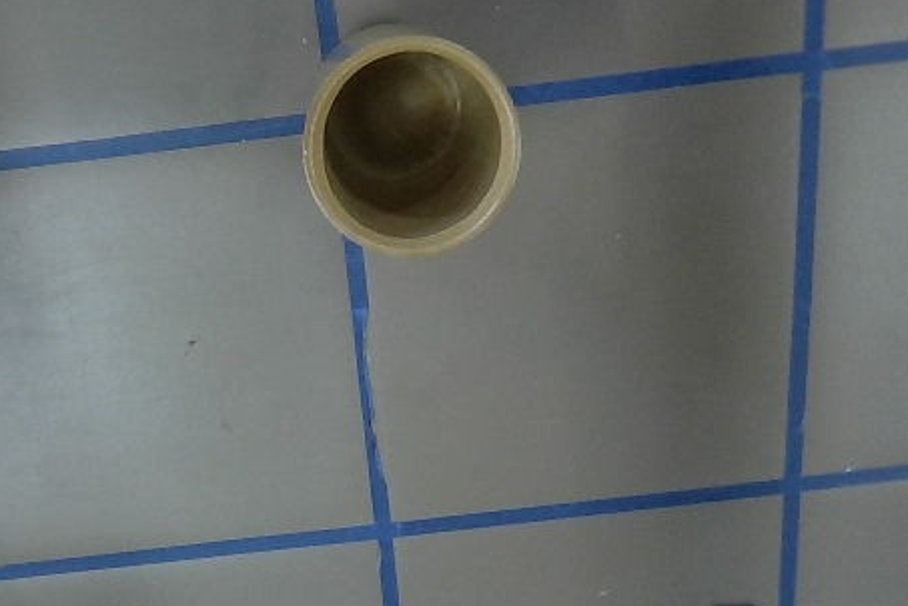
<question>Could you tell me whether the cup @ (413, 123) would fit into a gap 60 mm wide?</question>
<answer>No.</answer>
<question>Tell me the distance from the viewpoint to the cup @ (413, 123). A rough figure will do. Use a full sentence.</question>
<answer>The distance between the lens and the cup @ (413, 123) is 46 cm.</answer>
